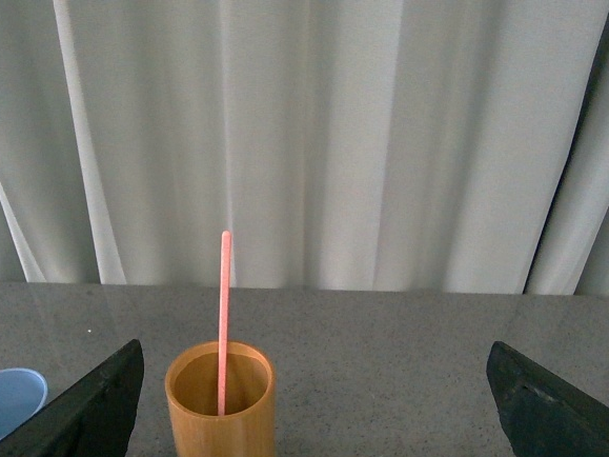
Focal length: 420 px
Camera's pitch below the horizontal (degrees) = 25
